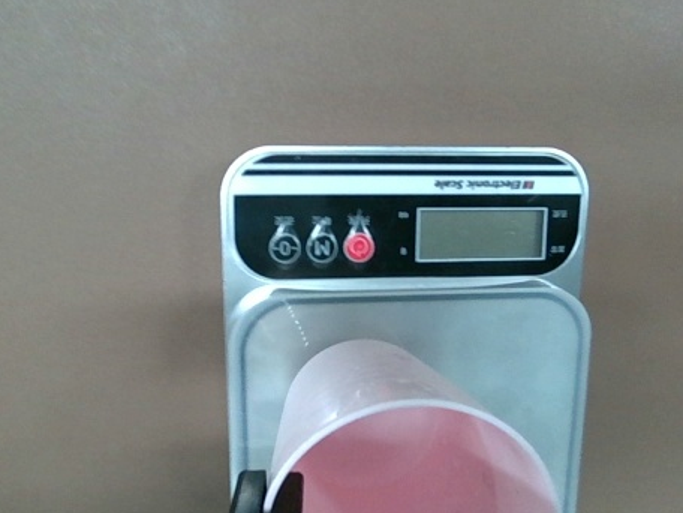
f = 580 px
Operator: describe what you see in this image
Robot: A pink plastic cup sits at the bottom of the frame over a silver electronic scale with a blank display, on a plain brown surface, with a black gripper tip at the cup's rim.
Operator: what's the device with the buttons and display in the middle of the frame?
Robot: an electronic scale
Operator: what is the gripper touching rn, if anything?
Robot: the rim of a pink cup
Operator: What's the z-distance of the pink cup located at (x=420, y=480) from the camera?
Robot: about 8.1 inches
